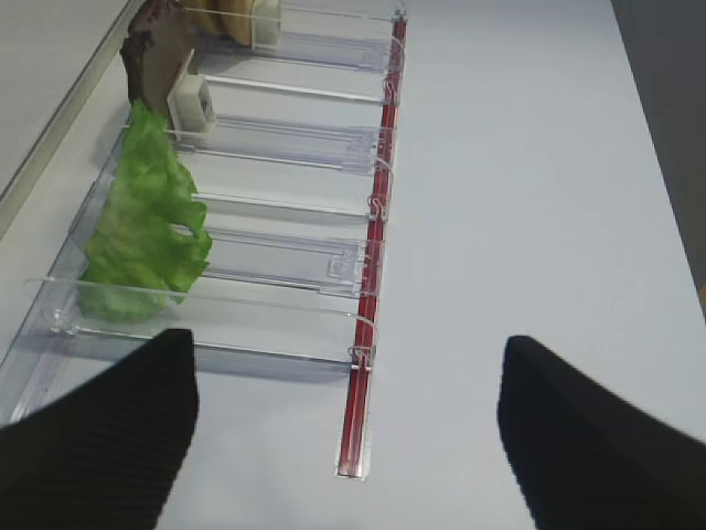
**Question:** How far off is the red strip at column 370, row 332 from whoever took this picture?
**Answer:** 0.309 meters

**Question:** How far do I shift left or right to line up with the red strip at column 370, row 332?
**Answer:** Right 0.010 meters

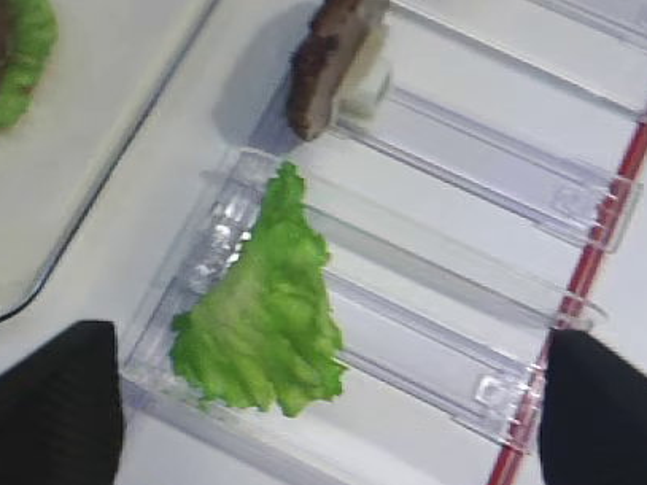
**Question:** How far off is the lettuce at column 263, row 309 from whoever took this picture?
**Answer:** 0.302 meters

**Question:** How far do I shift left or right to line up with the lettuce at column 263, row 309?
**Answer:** Left 0.030 meters

